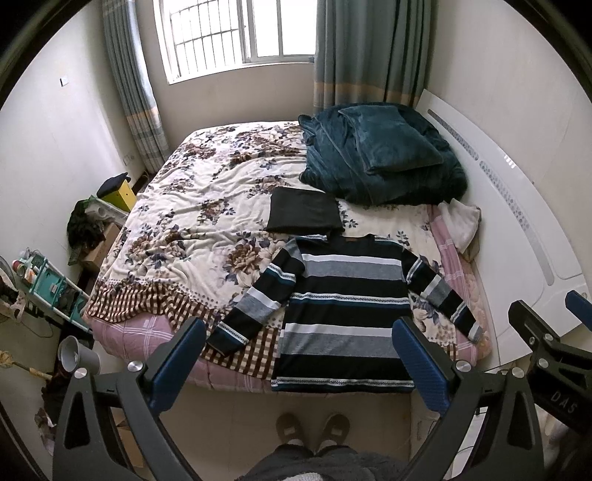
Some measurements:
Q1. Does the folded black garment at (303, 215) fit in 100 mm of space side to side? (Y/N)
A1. N

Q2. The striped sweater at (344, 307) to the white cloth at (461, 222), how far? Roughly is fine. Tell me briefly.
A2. My estimate is 705 mm.

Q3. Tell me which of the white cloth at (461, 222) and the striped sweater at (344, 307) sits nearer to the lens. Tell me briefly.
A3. I'd say the striped sweater.

